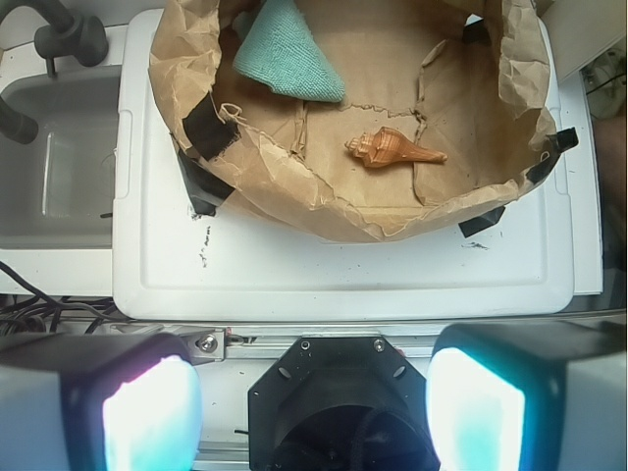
How far away does the grey sink at pixel x=55, y=167 sit from the point where this was shot, in centimeters? Leave out the unit. Answer: 30.9
Is it more than 67 cm from the camera to the white plastic lid at pixel x=324, y=284? Return a boolean. Answer: False
depth from camera for the spot at x=610, y=186
Measure in centimeters. Leave out the unit. Answer: 28.2
The spot at x=258, y=256 closer than 20 cm to the lens? Return a boolean. Answer: False
How far from the camera would you say the spot at x=324, y=19 is, in centimeters? Leave out the unit. Answer: 28.8
Can you tell how far the spot at x=604, y=191 is from the camera, in centimeters? Leave out the unit. Answer: 28.1
Need depth of the spot at x=83, y=61 from the camera. Measure in centimeters. Leave out the unit. Answer: 30.0
what is distance of the spot at x=352, y=88 to the camera
Measure in centimeters. Leave out the unit. Answer: 29.3
